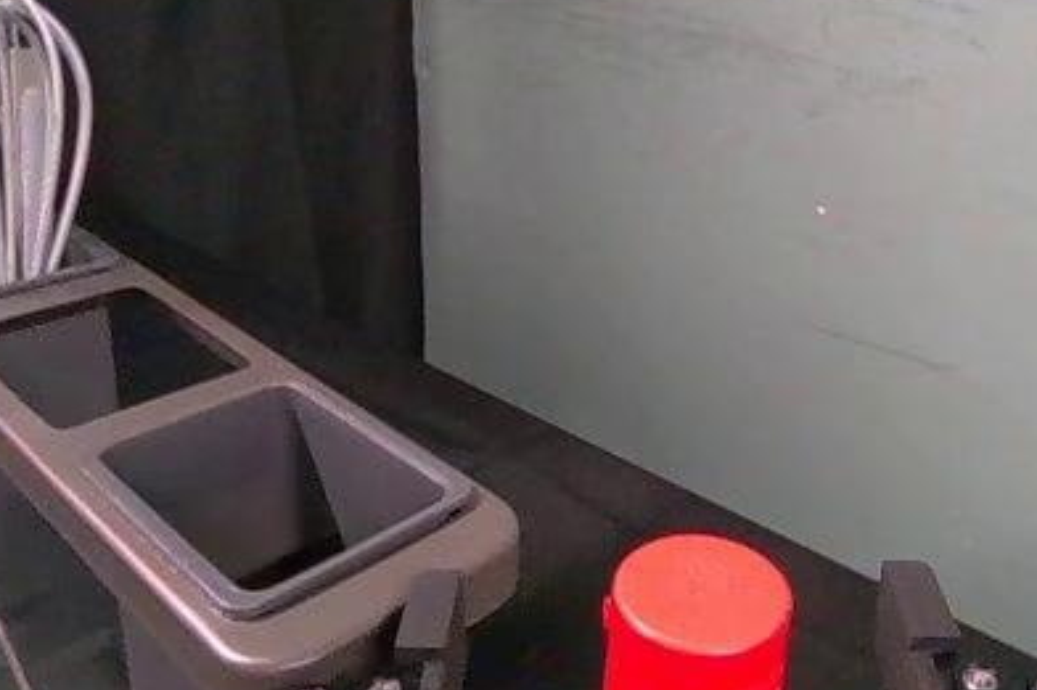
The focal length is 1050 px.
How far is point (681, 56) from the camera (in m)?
0.788
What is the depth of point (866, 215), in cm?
72.4
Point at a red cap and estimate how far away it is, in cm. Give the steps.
Pixel: (697, 612)
Edge pixels: (609, 649), (787, 649)
Size in pixels = 787 − 609 = 178 px
Real size ≈ 2.8 cm
Distance from the camera = focal length × real size ÷ size in pixels = 1050 × 2.8 ÷ 178 = 16.5 cm
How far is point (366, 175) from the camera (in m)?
0.959
